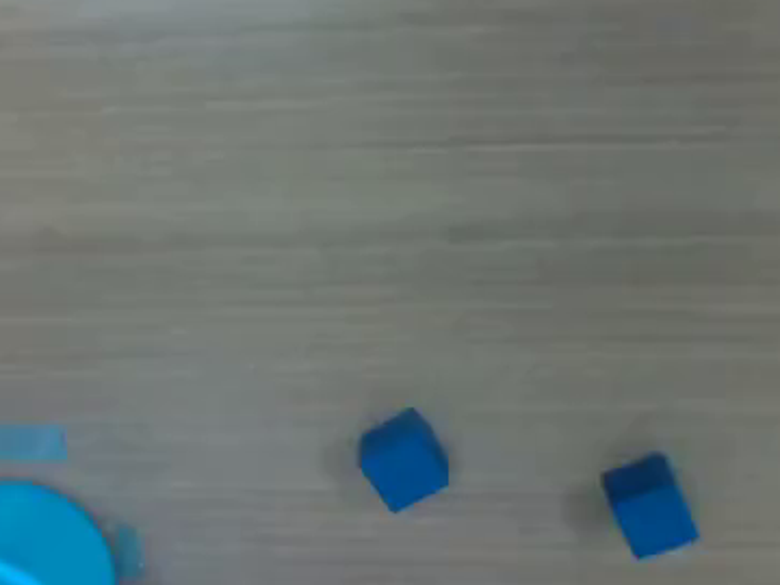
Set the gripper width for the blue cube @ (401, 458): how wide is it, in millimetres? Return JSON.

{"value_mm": 29}

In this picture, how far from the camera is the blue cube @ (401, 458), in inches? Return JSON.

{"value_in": 19.6}

